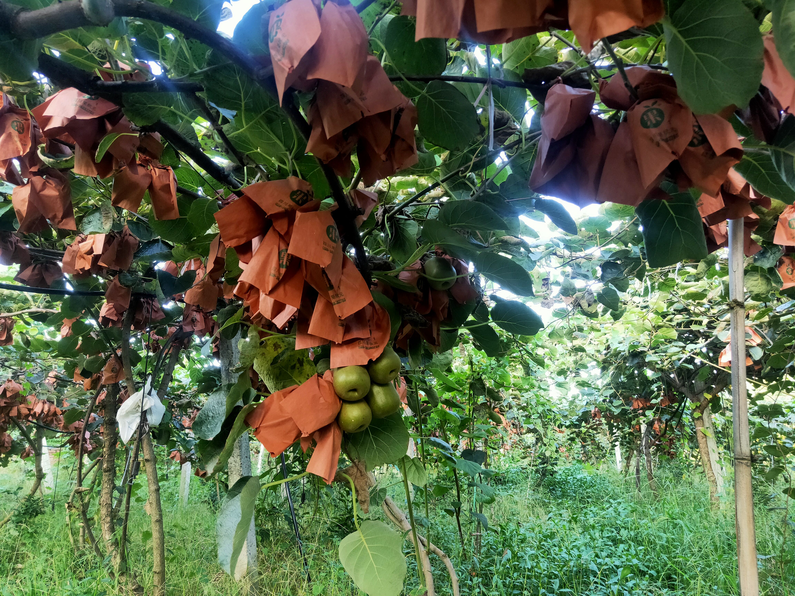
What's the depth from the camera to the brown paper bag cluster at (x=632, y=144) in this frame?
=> Roughly 84.5 centimetres
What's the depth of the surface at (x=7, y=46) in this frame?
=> Roughly 87.1 centimetres
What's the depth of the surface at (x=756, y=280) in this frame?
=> Roughly 207.8 centimetres
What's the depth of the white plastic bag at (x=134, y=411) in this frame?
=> Roughly 205.7 centimetres
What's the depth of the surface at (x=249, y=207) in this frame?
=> Roughly 101.1 centimetres
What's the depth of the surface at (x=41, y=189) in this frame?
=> Roughly 139.9 centimetres
